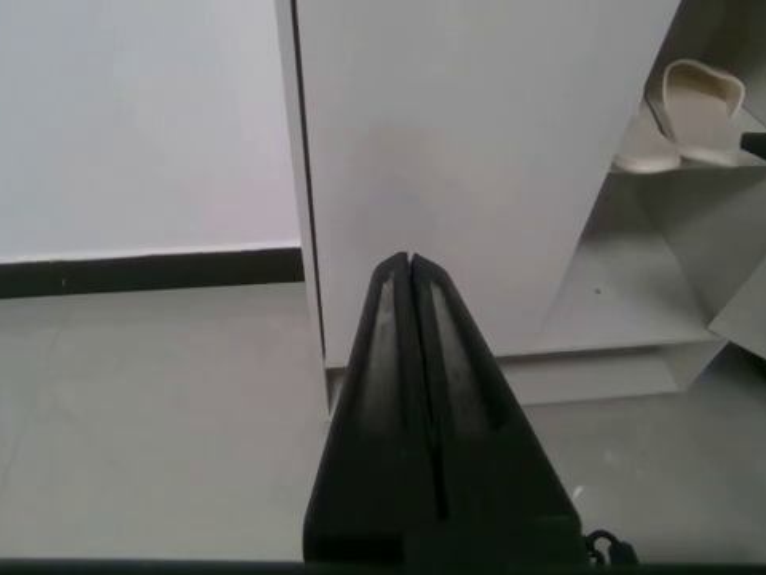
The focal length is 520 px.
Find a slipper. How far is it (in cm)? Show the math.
Location: (696, 96)
Edge pixels: (652, 108), (733, 114)
Size in the image = √((733 - 652)² + (114 - 108)²) = 81 px
True size ≈ 8.2 cm
Distance from the camera = focal length · true size / size in the image = 520 · 8.2 / 81 = 52.6 cm
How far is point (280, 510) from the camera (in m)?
0.591
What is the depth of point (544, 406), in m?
0.697
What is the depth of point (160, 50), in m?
0.533
